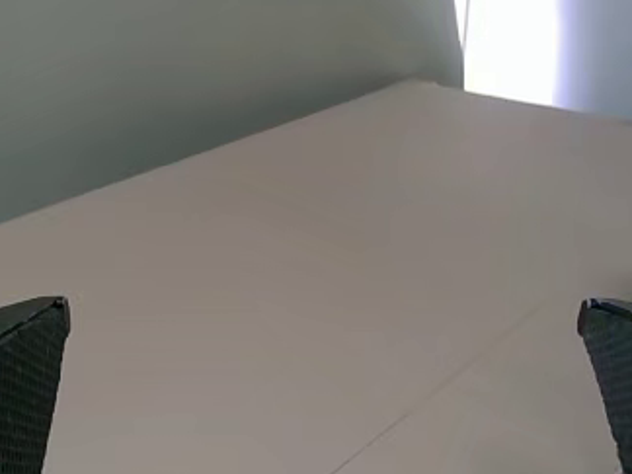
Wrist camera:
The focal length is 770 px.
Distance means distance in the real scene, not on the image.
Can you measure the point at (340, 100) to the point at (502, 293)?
Around 485 mm.
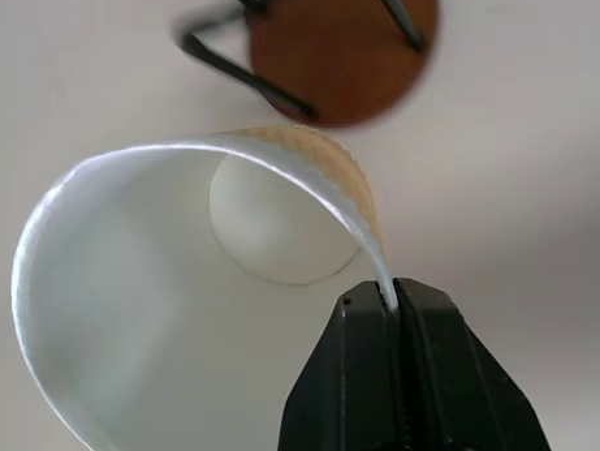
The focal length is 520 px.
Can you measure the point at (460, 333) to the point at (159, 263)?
Around 91 mm.
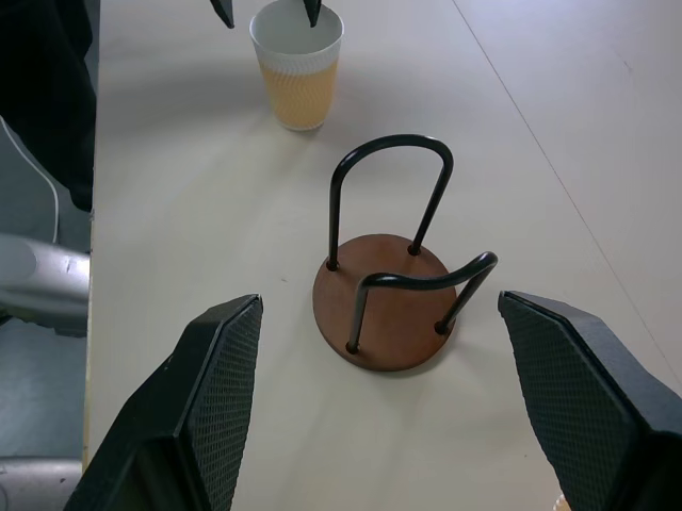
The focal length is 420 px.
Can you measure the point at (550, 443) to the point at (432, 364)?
Around 209 mm.
